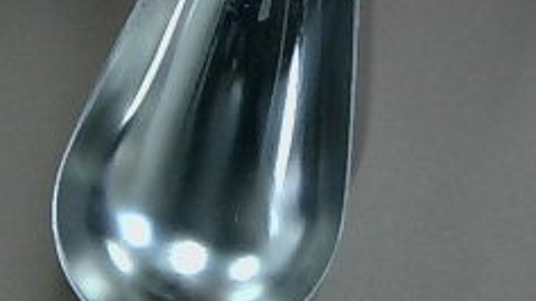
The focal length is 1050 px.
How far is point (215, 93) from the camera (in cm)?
36.4
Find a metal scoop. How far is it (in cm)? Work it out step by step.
Pixel: (206, 161)
Opposite edges: (52, 218), (330, 258)
Span in pixels = sqrt((330 - 52)**2 + (258 - 218)**2) = 281 px
True span ~ 9.6 cm
Distance = focal length * true span / span in pixels = 1050 * 9.6 / 281 = 35.9 cm
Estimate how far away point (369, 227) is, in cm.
39.1
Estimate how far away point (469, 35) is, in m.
0.388
